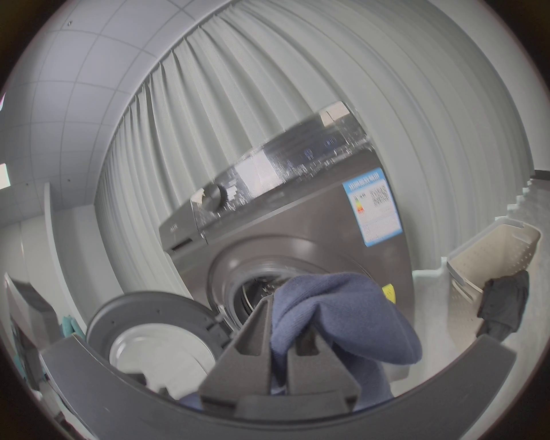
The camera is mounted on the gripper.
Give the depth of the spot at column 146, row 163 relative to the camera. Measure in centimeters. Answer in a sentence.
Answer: I'd estimate 110.1 centimetres.
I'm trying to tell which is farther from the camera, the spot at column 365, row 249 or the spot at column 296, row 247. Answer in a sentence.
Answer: The spot at column 296, row 247 is more distant.
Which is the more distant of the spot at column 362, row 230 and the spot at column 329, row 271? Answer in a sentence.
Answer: The farther one is the spot at column 329, row 271.
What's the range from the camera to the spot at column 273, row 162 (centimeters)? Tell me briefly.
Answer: 24.5 centimetres.
